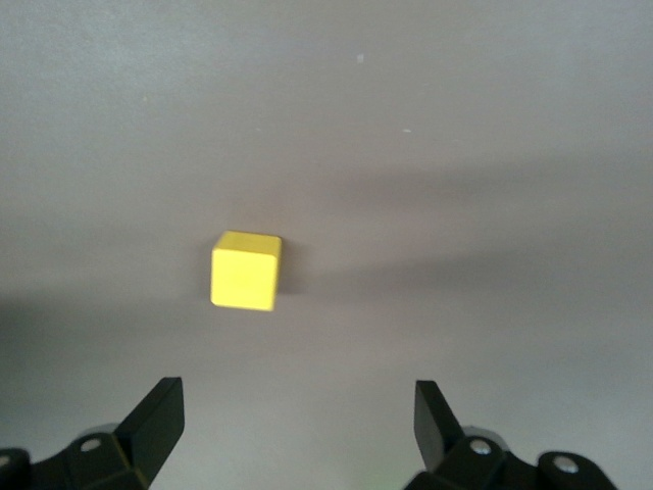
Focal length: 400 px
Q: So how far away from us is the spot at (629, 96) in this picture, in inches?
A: 12.7in
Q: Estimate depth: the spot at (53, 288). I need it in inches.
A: 14.3in
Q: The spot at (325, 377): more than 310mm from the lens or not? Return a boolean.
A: true
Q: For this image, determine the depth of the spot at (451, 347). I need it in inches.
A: 15.7in
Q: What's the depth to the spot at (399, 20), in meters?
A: 0.300m
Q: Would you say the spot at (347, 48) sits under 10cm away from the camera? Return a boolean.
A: false
